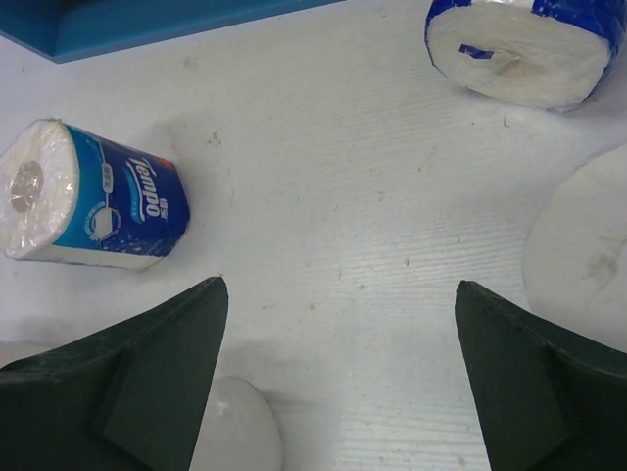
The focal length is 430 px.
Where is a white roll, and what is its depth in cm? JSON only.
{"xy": [87, 201], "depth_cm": 30.7}
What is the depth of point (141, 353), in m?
0.087
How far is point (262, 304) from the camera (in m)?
0.347
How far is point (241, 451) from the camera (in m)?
0.277
